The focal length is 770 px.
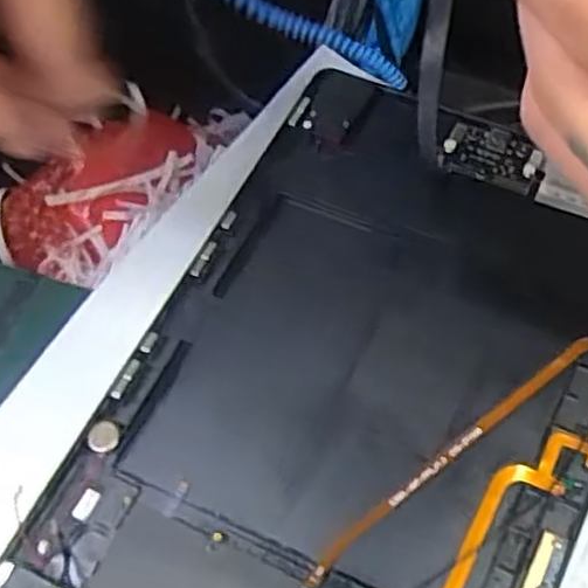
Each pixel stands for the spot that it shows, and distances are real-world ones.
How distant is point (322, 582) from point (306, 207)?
0.440 ft

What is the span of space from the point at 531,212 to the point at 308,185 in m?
0.08

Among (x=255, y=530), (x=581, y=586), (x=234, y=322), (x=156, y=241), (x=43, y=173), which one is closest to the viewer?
(x=581, y=586)

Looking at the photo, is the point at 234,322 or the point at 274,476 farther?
the point at 234,322

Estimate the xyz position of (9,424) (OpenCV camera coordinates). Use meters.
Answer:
(-0.092, 0.045, 0.277)

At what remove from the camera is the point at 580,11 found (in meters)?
0.14

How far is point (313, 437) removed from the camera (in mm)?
247

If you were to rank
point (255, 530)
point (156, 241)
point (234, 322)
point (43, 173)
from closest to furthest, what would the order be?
point (255, 530) < point (234, 322) < point (156, 241) < point (43, 173)

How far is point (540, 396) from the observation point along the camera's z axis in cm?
23.6

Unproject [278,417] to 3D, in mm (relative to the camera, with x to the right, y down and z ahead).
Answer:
(-4, 41, 253)

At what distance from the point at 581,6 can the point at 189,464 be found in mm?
178

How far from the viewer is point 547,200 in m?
0.27

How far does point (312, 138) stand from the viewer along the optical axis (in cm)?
30.2

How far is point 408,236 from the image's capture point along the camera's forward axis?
273mm

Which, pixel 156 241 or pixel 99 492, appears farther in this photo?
pixel 156 241

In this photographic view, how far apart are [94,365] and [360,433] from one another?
4.12 inches

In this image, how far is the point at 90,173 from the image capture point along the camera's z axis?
69.1cm

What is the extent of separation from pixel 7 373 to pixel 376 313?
0.13m

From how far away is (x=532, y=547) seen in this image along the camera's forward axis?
21.4 centimetres

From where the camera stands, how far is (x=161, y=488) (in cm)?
25.0

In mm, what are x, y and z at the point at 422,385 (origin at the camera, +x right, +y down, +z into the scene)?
(42, 30, 246)

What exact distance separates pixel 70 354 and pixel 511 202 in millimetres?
164

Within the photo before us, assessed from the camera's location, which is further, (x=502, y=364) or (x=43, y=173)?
(x=43, y=173)
